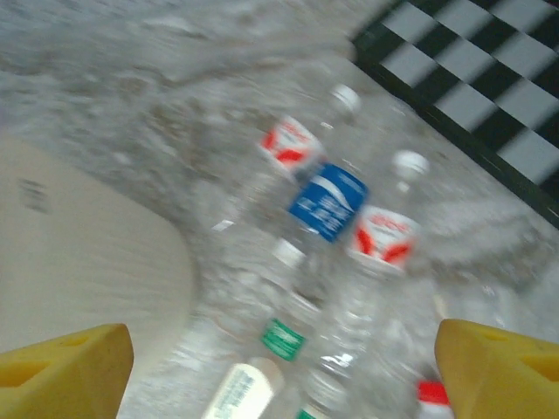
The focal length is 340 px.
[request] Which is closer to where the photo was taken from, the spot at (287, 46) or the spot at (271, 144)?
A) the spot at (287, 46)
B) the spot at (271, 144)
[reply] B
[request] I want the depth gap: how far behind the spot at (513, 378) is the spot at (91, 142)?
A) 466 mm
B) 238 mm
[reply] A
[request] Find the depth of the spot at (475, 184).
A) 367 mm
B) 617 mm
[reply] A
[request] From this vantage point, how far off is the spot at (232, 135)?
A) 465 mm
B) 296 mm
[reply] A
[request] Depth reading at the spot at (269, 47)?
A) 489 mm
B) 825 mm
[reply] A
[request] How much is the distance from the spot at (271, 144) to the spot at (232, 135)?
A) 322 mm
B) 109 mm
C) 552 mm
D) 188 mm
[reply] B
